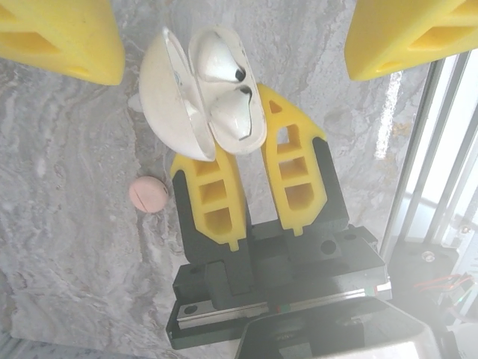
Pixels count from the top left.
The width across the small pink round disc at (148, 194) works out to 5 centimeters.
